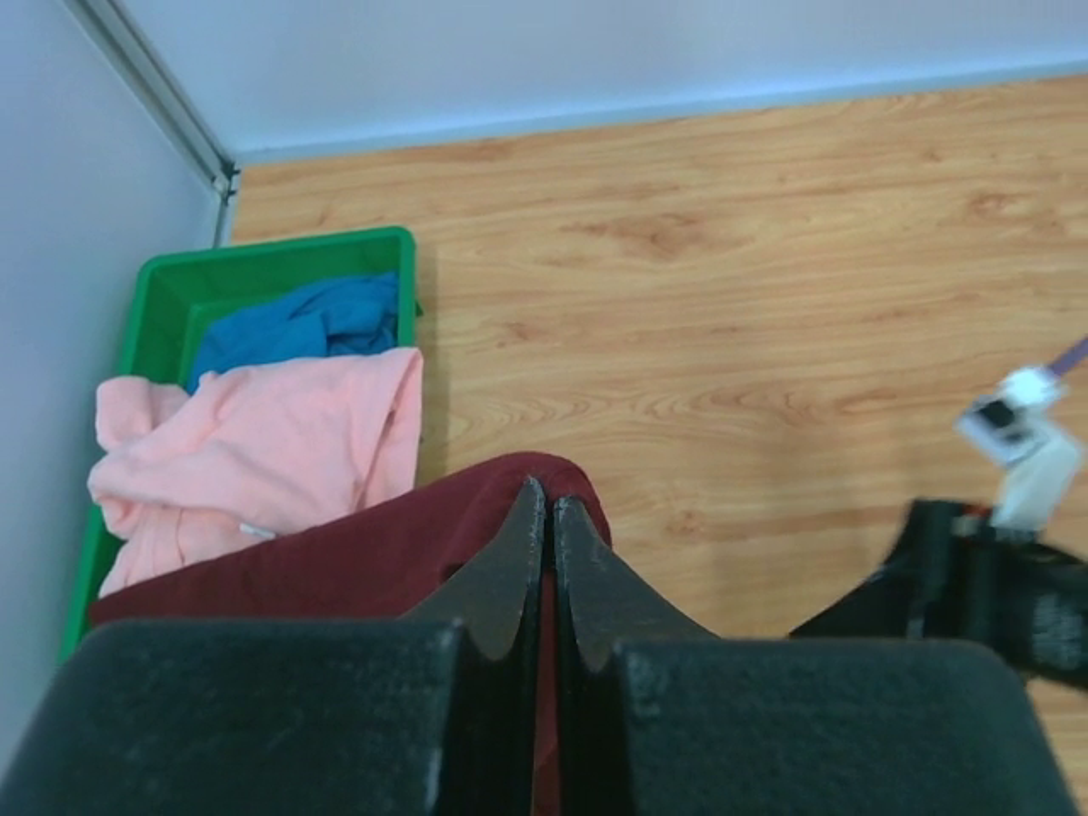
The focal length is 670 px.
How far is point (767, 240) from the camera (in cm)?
61.9
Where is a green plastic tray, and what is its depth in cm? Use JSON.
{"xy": [187, 289], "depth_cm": 60.7}
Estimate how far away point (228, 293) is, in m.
0.614
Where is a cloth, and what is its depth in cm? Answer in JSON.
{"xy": [277, 449], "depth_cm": 47.3}
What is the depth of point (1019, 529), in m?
0.312
